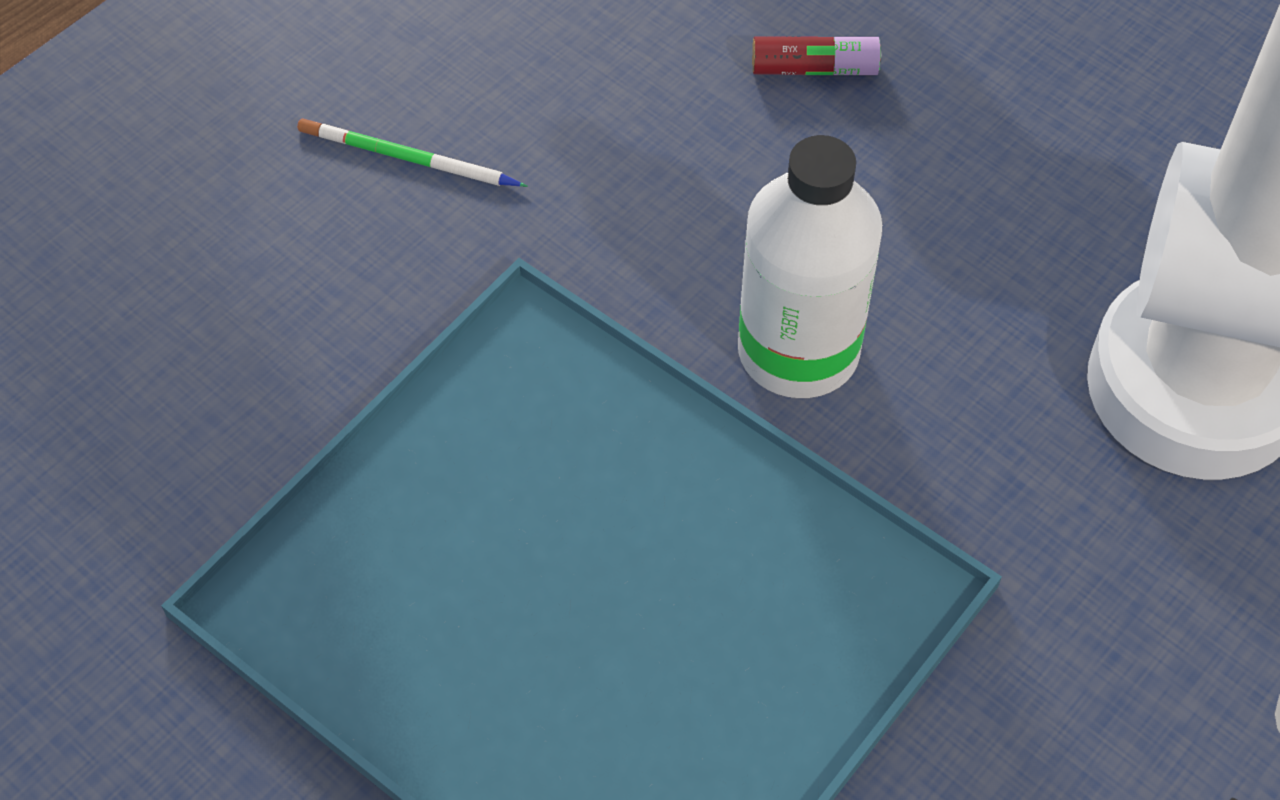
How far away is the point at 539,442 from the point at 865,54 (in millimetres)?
298

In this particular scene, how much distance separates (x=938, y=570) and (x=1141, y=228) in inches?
9.47

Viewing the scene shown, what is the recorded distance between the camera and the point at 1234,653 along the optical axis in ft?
2.92

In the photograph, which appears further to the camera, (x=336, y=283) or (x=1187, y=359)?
(x=336, y=283)

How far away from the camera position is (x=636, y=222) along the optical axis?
102.4 centimetres

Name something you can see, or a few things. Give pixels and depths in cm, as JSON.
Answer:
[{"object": "pen", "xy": [406, 153], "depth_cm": 104.0}, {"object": "tray", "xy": [580, 579], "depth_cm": 90.7}]

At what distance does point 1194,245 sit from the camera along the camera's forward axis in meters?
0.83

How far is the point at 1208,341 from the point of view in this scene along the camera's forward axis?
88.3 cm

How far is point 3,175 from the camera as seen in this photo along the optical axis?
3.413 feet

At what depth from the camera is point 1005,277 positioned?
1.00m

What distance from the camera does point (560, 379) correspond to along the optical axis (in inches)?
38.07

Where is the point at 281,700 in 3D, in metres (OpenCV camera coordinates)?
(-0.162, 0.136, 0.866)

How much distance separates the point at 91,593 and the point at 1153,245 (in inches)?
20.54

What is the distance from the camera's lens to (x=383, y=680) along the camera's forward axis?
880 mm

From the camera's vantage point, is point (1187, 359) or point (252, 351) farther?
point (252, 351)

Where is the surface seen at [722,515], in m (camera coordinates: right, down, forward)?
(0.040, 0.056, 0.926)

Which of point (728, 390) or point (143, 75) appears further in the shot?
point (143, 75)

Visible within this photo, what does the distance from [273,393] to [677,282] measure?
0.706 feet
